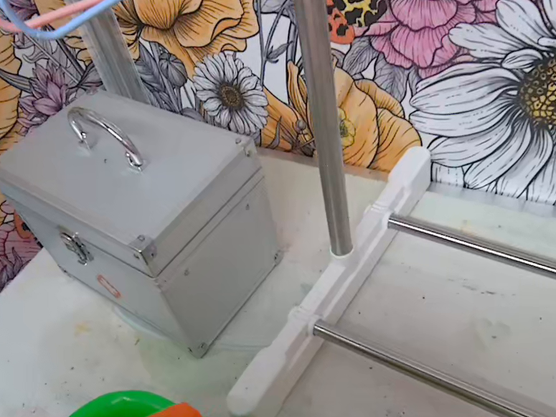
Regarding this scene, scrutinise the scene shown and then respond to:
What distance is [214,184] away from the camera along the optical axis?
0.459 m

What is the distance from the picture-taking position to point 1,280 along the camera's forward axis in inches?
27.23

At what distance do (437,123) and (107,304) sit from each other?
453 mm

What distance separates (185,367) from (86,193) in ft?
0.629

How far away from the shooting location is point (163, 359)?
519mm

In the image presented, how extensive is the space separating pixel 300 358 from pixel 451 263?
206 millimetres

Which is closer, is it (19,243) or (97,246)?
(97,246)

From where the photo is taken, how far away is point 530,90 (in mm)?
528

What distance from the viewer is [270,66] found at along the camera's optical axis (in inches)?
27.04

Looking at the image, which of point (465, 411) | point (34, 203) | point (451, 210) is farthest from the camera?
point (451, 210)

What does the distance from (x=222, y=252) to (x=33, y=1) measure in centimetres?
43.2

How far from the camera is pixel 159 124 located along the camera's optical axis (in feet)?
1.741

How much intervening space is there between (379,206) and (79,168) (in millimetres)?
320

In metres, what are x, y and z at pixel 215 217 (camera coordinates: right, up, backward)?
(-0.059, -0.012, -0.468)

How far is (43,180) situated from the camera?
1.634ft

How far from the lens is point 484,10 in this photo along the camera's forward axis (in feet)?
1.665

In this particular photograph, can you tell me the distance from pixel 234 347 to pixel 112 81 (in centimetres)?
47.8

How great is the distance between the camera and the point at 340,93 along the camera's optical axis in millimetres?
653

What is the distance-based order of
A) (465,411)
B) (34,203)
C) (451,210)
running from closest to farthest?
(465,411) < (34,203) < (451,210)

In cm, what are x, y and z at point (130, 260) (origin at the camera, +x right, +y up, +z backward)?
(-13.0, -4.6, -43.2)

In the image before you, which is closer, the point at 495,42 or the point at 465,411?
the point at 465,411

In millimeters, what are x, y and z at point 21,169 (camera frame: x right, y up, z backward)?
(-261, 33, -520)
